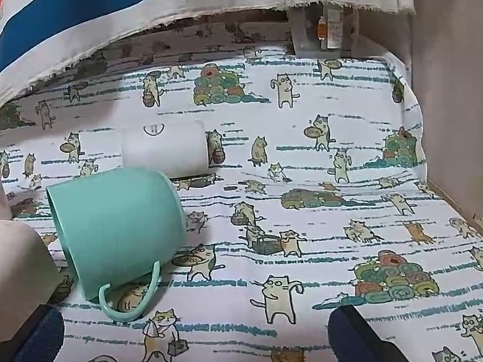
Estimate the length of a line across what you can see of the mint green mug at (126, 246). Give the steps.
Actual size ≈ 10.5 cm
Edges: (106, 171), (144, 311)
Size in the image = √((144 − 106)² + (311 − 171)²) = 145 px
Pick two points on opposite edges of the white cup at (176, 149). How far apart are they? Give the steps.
Actual size ≈ 10.9 cm
Edges: (122, 153), (207, 147)
Size in the image = √((207 − 122)² + (153 − 147)²) = 85 px
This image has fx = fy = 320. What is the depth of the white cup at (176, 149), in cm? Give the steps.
Distance = focal length × actual size / size in the image = 320 × 10.9 / 85 = 41.0 cm
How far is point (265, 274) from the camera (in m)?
0.247
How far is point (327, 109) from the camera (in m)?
0.416
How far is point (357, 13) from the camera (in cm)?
39.8
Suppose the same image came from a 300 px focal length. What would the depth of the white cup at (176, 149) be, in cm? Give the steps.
Distance = focal length × actual size / size in the image = 300 × 10.9 / 85 = 38.5 cm
